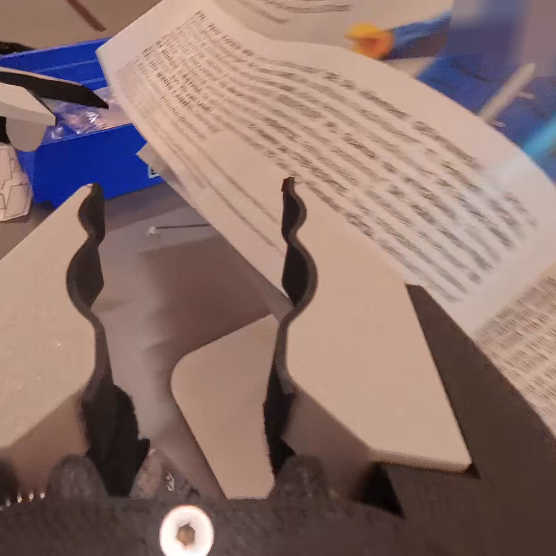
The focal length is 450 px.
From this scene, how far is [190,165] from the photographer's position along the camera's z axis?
0.23m

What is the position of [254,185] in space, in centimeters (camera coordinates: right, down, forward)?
(-1.4, -4.6, 21.7)

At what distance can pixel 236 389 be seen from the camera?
0.38 meters

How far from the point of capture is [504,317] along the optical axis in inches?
7.61

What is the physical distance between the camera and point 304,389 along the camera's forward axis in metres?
0.07

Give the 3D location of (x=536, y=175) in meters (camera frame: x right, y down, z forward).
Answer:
(0.090, -0.039, 0.179)

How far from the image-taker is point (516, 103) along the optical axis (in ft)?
0.60

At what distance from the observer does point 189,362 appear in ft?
1.26

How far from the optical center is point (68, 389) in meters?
0.07

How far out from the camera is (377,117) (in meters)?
0.20

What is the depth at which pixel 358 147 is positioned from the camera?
7.99 inches

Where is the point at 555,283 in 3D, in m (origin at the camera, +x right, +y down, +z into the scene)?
(0.097, 0.000, 0.188)
